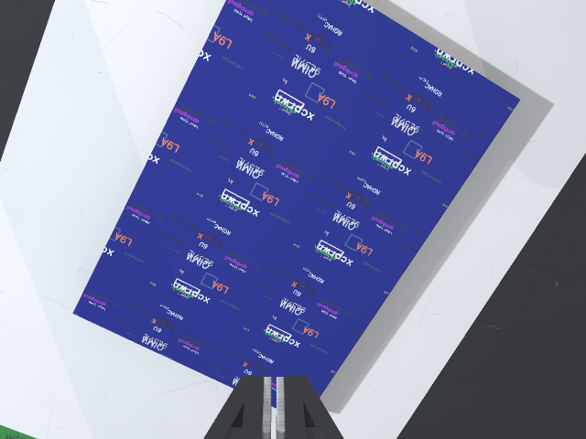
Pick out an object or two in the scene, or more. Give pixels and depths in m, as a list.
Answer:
- book (290, 189): 0.304 m

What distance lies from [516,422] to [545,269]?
0.117 m

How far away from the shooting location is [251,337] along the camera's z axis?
332 mm

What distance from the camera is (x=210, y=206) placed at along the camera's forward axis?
30.6cm

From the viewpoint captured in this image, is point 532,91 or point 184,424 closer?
point 532,91

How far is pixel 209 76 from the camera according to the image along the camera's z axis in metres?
0.285

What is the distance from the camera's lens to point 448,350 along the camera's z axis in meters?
0.356

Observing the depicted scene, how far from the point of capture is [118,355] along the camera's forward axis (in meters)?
0.354

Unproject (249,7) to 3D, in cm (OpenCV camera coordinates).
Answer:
(-2.3, -11.0, 27.5)

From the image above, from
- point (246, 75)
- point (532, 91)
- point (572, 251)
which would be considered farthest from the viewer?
point (572, 251)

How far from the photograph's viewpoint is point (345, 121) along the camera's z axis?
0.961ft

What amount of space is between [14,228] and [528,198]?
0.316 metres

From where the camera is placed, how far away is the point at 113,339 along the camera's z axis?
0.350 meters

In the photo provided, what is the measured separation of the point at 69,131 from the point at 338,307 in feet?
0.627

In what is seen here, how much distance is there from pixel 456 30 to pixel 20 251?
29.2cm

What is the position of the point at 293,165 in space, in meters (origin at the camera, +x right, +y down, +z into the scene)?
(0.000, -0.030, 0.300)

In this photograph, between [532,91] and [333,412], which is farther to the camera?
[333,412]

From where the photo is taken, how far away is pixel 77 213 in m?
0.324
